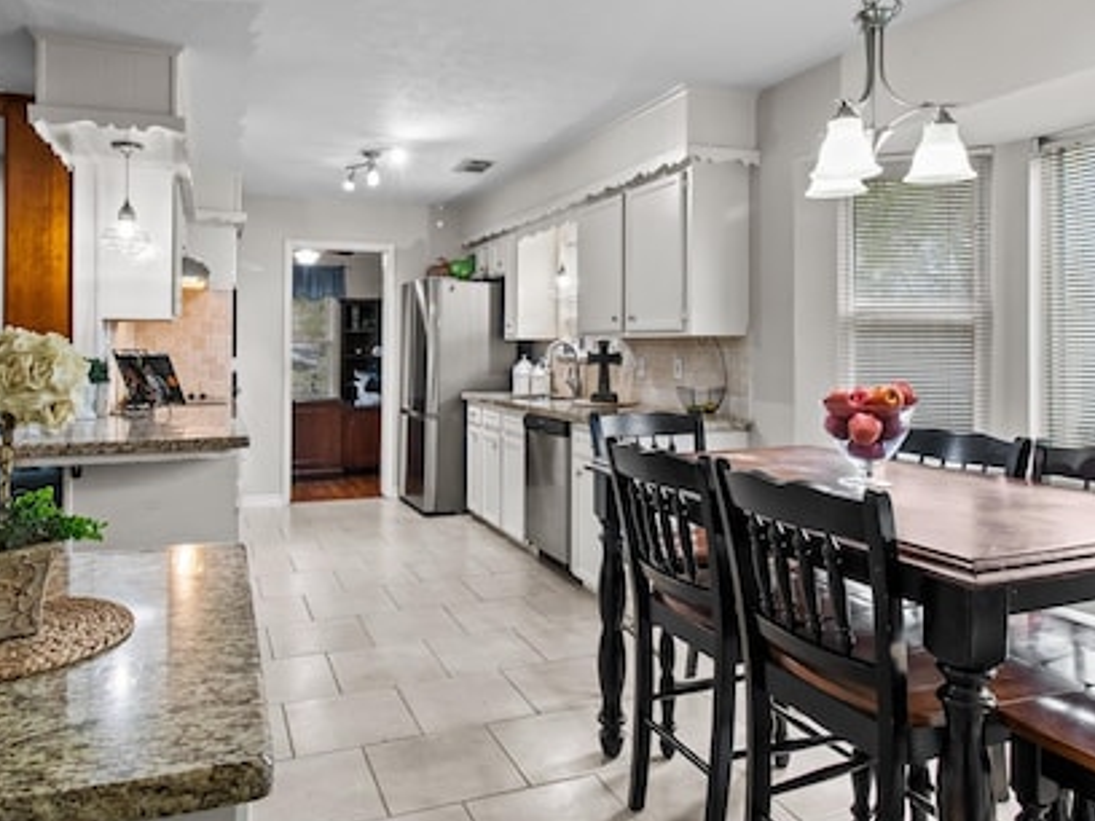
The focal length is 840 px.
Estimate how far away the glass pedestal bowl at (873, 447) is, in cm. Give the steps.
Endpoints: (824, 424), (909, 424)
Real span ≈ 22.8 cm
Span in pixels = 909 − 824 = 85 px
Depth = focal length × real span / span in pixels = 840 × 22.8 / 85 = 225.3 cm
